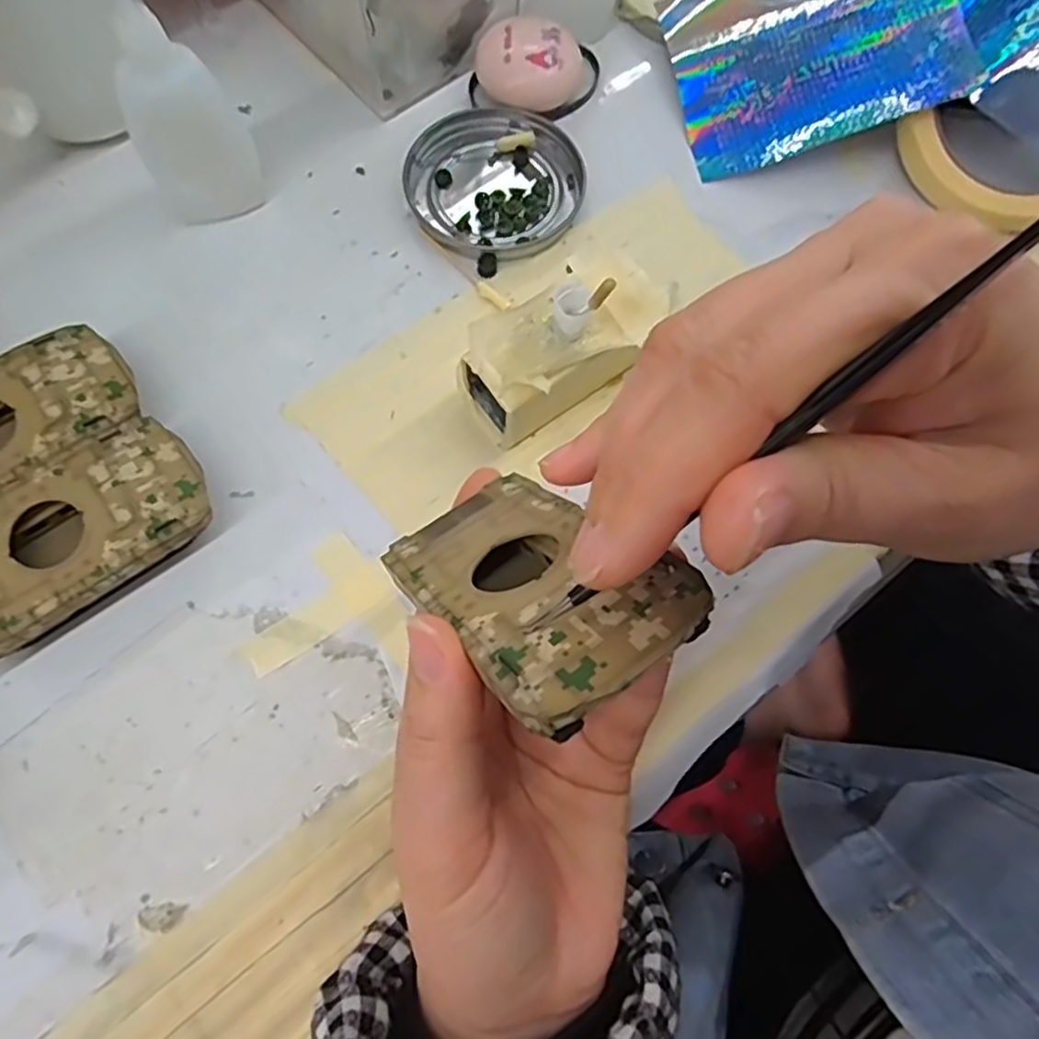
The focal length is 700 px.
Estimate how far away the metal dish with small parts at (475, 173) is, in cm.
31.8
